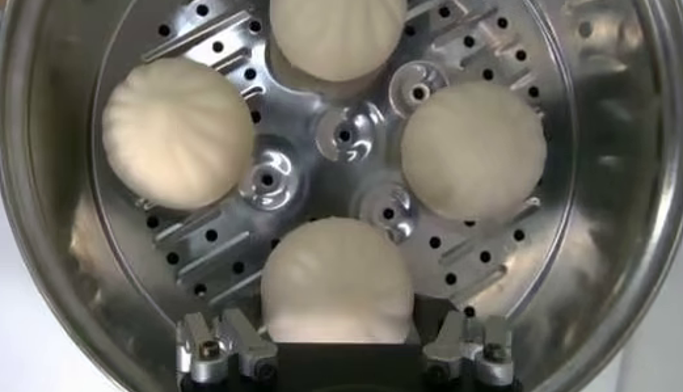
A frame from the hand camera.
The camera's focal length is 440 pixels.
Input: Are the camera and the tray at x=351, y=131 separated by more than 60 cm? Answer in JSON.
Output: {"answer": false}
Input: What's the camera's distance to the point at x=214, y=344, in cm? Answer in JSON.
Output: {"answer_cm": 15.0}
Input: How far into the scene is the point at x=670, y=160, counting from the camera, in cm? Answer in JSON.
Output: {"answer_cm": 20.4}
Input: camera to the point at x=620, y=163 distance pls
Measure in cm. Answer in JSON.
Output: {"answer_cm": 22.3}
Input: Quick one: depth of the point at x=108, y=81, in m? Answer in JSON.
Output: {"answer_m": 0.231}
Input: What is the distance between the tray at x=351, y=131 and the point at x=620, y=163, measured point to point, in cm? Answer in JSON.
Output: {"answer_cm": 13.8}
